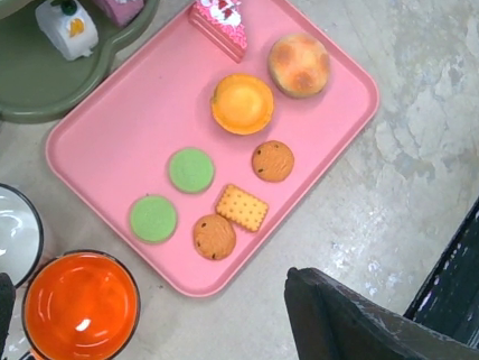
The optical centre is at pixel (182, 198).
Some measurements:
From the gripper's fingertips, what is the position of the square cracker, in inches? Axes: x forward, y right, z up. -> (12.7, 2.5, 0.7)
